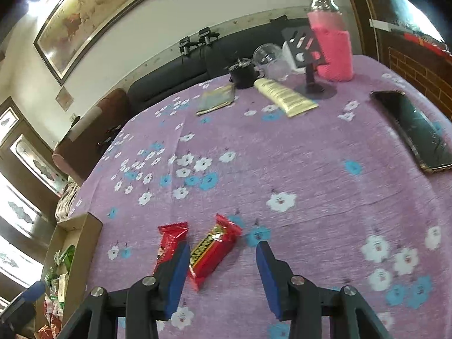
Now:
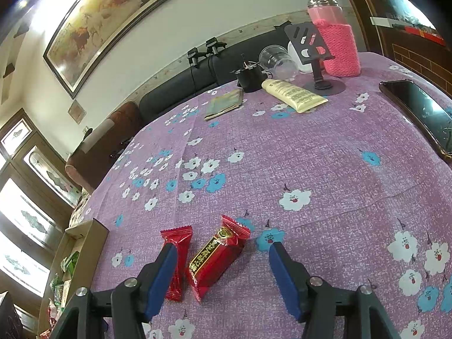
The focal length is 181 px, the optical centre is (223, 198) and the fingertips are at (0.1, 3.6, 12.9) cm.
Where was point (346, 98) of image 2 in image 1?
[335, 105]
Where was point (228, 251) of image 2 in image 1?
[222, 246]
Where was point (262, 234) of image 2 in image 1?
[251, 231]
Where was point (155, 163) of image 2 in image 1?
[147, 156]
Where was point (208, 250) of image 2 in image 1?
[205, 245]
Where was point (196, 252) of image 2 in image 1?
[192, 247]
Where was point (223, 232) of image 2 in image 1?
[217, 230]
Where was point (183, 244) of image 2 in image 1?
[179, 239]
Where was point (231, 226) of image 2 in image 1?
[224, 223]
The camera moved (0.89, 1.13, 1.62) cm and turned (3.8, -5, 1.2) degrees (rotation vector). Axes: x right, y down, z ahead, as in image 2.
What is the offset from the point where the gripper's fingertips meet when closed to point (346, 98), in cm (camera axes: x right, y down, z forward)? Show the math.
In image 1: (335, 105)
Lens distortion: too large to triangulate
Depth ~ 18.0 cm
Right of the camera ~ 17.1 cm
Down from the camera ~ -13.9 cm
From the fingertips = (right, down, depth) - fingertips = (17.1, -13.9, 18.0) - (0.1, 3.6, 12.9) = (17.0, -17.5, 5.1) cm
Would closing now pinch that exact spot? no
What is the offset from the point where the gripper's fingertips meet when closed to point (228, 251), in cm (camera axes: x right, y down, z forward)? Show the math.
In image 1: (222, 246)
Lens distortion: small
With the camera's turn undone = (222, 246) rotated by (-3.8, 5, -1.2) degrees = (239, 259)
Shift in x = 239 - 228 = 11 px
Pixels from centre = 239 - 223 = 16 px
Depth = (focal length * move right - pixels from centre * move ahead) / shift = (181 * 0.89 - 16 * 1.62) / 11 = (161.09 - 25.92) / 11 = 135.17 / 11 = 12.3 cm
Right of the camera = (x - centre x) * depth / focal length = (228 - 223) * 12.3 / 181 = 0.3 cm
Down from the camera = (y - centre y) * depth / focal length = (251 - 198) * 12.3 / 181 = 3.6 cm
From the fingertips = (right, down, depth) - fingertips = (0.3, 3.6, 12.3) - (0.1, 3.6, 12.9) = (0.2, 0.0, -0.6) cm
Would closing now pinch that exact spot? yes
